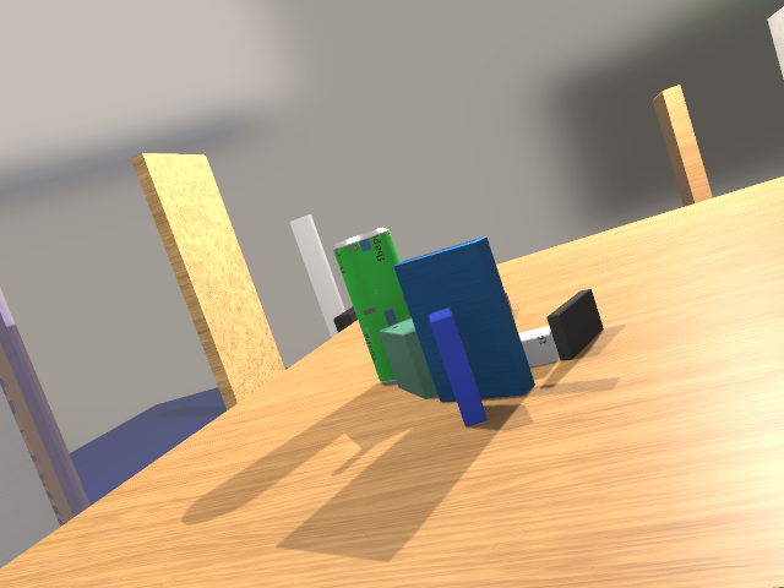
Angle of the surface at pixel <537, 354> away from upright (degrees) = 0°
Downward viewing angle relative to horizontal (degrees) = 6°
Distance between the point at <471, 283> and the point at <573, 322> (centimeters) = 10.0 centimetres
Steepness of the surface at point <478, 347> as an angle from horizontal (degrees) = 90°
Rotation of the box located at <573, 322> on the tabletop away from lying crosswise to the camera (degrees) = 51°
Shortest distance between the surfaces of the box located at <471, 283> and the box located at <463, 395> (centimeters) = 1.1 centimetres
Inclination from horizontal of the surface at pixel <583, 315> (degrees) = 90°
